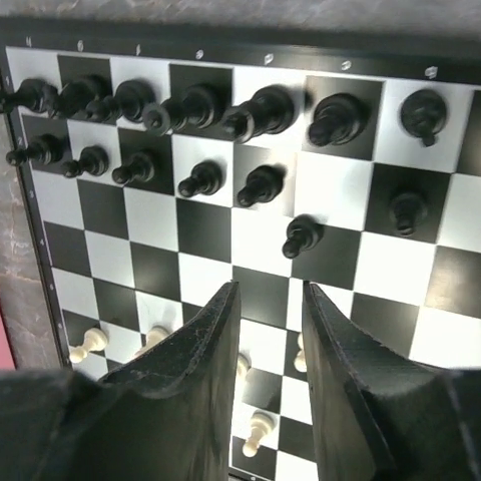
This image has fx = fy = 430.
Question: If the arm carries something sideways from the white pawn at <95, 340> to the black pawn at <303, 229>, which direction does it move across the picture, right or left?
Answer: right

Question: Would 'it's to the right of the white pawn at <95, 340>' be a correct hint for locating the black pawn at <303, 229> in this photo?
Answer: yes

